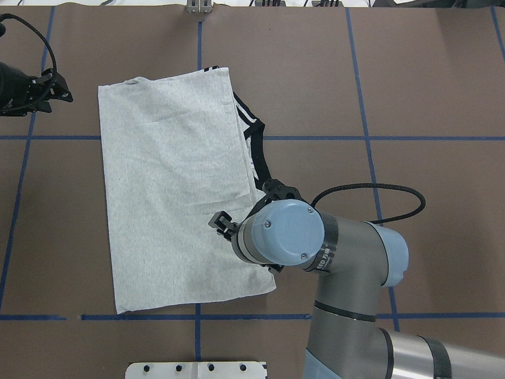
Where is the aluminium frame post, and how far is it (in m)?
(198, 0), 0.993 m
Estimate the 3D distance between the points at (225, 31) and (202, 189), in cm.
45.9
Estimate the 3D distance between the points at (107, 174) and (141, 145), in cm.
10.3
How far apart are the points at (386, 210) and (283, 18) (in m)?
0.573
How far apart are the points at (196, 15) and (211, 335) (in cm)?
80.2
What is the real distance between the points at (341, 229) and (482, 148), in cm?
66.3
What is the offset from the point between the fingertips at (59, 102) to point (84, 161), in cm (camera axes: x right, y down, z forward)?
0.6, 10.7, 13.2
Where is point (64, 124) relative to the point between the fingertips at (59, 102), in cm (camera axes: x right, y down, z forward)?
-5.3, 1.9, 16.1
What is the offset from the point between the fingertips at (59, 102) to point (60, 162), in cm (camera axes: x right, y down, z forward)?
-4.9, 11.1, 12.7
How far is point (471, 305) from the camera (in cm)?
77.1
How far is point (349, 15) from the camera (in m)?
1.036
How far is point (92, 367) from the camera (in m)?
0.722
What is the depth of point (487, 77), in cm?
97.4
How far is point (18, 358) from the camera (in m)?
0.727
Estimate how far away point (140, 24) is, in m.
1.021
